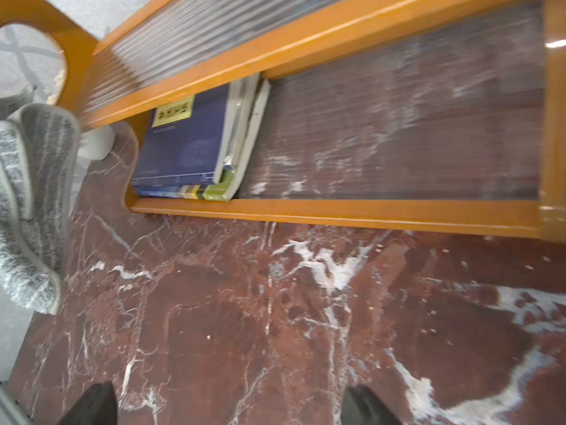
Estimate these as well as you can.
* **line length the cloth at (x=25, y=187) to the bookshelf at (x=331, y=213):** 275mm
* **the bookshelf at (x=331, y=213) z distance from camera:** 297mm
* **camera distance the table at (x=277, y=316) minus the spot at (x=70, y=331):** -210mm
